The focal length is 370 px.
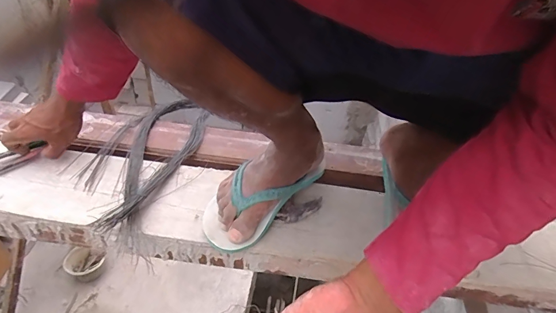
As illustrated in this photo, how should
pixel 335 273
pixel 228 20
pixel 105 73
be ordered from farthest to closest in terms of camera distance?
pixel 335 273
pixel 105 73
pixel 228 20

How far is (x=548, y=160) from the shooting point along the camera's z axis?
29.4cm

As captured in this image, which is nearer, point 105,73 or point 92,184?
point 105,73

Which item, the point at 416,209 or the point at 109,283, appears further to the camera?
the point at 109,283

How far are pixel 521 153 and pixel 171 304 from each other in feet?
8.47

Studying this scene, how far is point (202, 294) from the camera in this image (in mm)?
2660

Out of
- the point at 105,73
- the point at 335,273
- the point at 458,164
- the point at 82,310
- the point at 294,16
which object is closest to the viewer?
the point at 294,16

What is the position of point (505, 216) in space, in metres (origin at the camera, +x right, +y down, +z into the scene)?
(0.189, 0.050, 0.308)

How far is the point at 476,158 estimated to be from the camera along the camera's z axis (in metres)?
0.33

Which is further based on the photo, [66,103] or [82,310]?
[82,310]

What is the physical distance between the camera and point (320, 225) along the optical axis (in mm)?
605

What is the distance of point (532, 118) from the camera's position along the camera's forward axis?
0.30 metres

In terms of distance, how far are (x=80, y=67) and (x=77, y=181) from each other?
0.21 m

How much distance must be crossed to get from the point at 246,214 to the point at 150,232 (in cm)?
15.2

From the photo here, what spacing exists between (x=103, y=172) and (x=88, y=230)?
0.362 feet

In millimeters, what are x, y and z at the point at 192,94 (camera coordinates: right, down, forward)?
(-78, -57, 340)

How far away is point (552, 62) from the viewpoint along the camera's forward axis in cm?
27.6

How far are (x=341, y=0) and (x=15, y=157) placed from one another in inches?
24.48

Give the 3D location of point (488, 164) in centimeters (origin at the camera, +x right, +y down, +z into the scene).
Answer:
(18.0, 0.7, 31.8)

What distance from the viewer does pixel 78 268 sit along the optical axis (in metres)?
2.46

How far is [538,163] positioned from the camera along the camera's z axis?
0.30 meters

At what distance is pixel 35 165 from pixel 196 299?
7.307 ft

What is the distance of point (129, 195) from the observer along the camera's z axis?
23.08 inches
